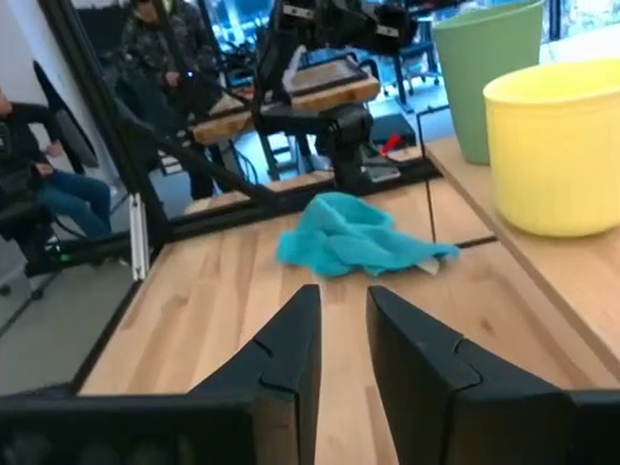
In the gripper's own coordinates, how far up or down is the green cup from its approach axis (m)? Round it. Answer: up: 0.08
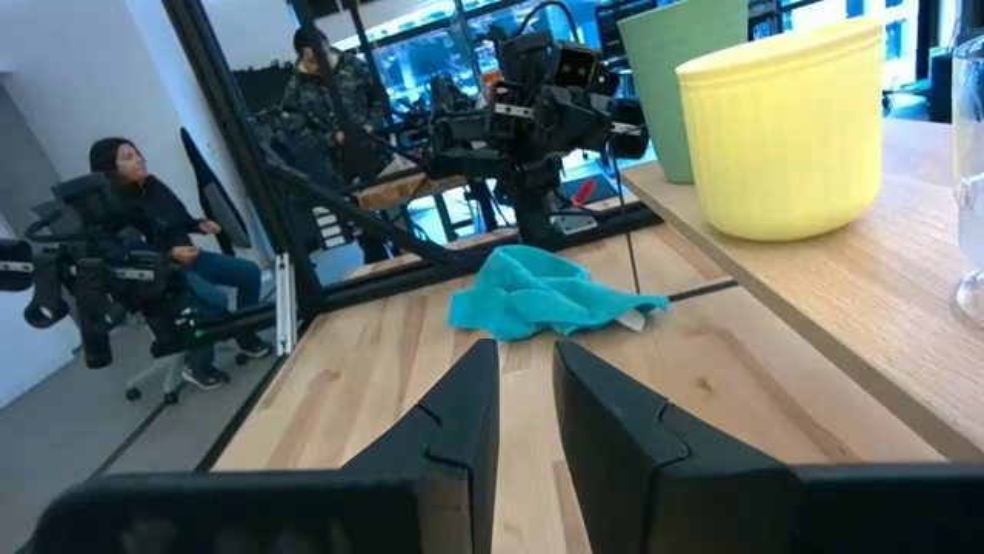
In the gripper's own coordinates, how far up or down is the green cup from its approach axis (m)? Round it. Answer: up: 0.09
